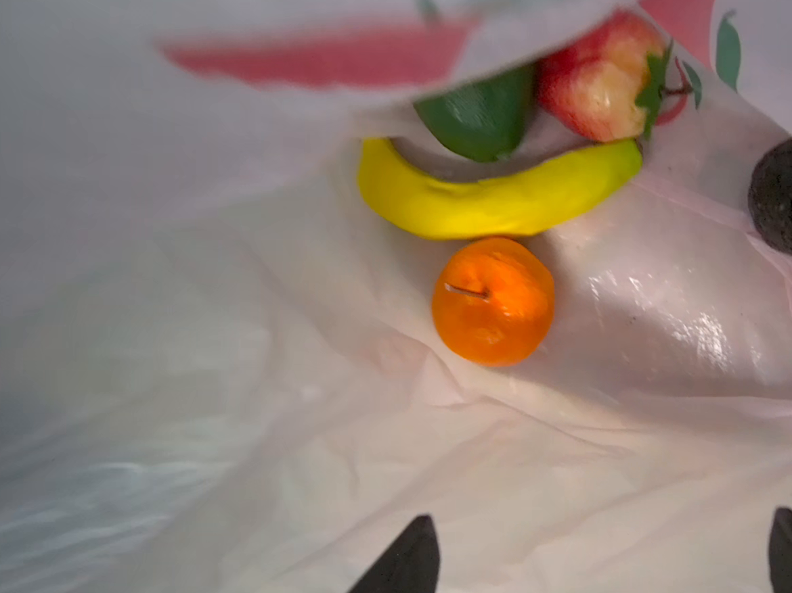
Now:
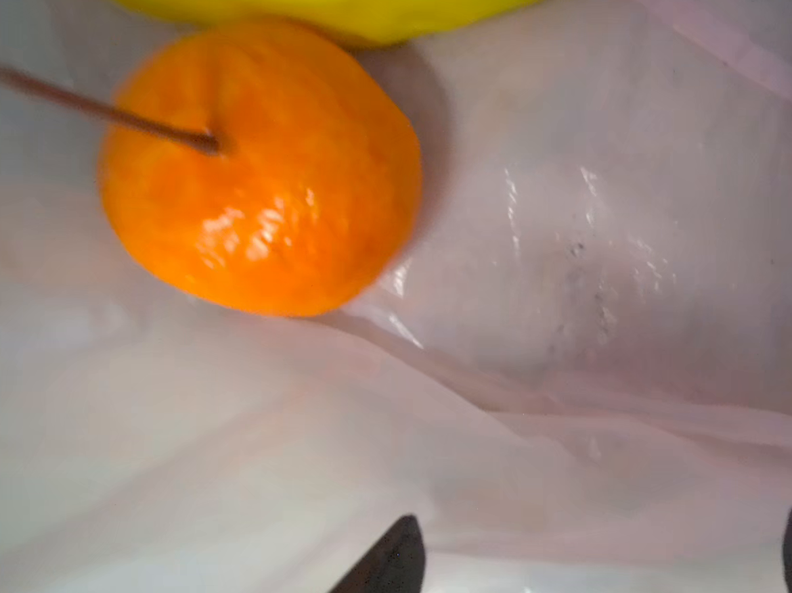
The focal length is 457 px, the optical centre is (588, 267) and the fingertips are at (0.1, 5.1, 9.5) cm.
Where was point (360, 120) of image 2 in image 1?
[535, 276]
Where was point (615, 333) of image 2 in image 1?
[657, 364]
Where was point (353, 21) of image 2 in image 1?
[521, 230]
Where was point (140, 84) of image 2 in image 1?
[449, 271]
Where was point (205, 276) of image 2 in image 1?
[479, 350]
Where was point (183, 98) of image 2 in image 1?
[471, 278]
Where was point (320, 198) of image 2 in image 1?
[524, 312]
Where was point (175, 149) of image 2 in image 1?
[470, 299]
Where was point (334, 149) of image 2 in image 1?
[527, 291]
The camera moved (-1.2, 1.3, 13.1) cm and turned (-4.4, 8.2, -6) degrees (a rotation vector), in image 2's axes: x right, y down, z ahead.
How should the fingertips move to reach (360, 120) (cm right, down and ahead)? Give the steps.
Match in image 1: (535, 276)
Lens distortion: small, but non-square pixels can throw off triangulation
Depth ≈ 10.1 cm
Right of the camera ≈ -5.1 cm
Down from the camera ≈ -3.0 cm
From the fingertips = (right, down, depth) - fingertips = (-5.1, -3.0, 10.1) - (0.1, 5.1, 9.5) = (-5.2, -8.1, 0.6) cm
If I closed now, would that point be between the fingertips? no
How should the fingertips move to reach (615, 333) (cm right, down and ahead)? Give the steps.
Match in image 1: (657, 364)
Lens distortion: small
With the camera's turn undone = (657, 364) rotated by (4.4, -8.2, 6) degrees = (582, 330)
Parallax in x = 582 - 615 = -33 px
Pixels from centre = 582 - 588 = -6 px
Depth = (focal length · move right - pixels from centre · move ahead) / parallax = (457 · (-1.2) - (-6) · 13.1) / (-33) = (-548.4 - (-78.6)) / (-33) = -469.8 / (-33) = 14.2 cm
Right of the camera ≈ 0.8 cm
Down from the camera ≈ 1.9 cm
From the fingertips = (right, down, depth) - fingertips = (0.8, 1.9, 14.2) - (0.1, 5.1, 9.5) = (0.7, -3.2, 4.7) cm
If I closed now, would that point be between the fingertips? no
